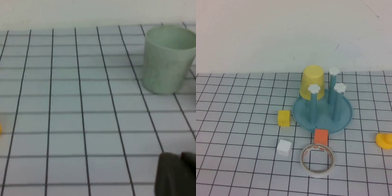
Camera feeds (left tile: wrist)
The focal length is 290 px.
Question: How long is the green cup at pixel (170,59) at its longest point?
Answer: 10.2 centimetres

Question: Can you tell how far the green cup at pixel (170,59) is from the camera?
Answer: 37.4 centimetres

